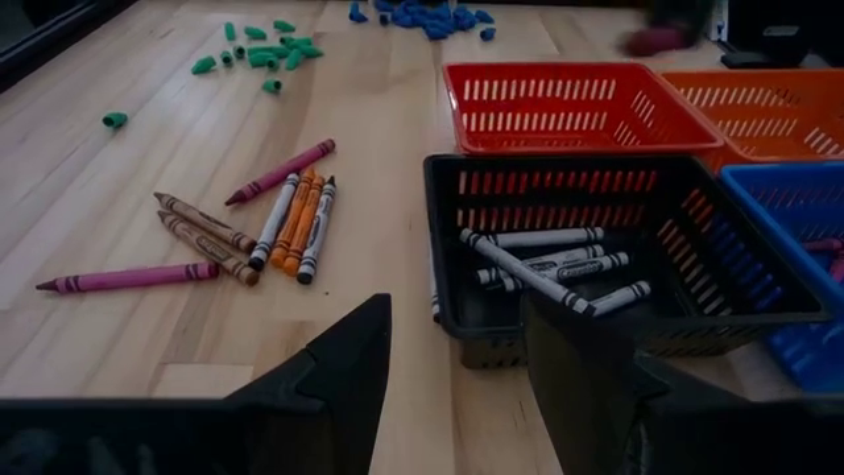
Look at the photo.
the black basket at <620, 263> sideways correction = Right 102 millimetres
the black basket at <620, 263> ahead of fingertips along the approach axis = 129 millimetres
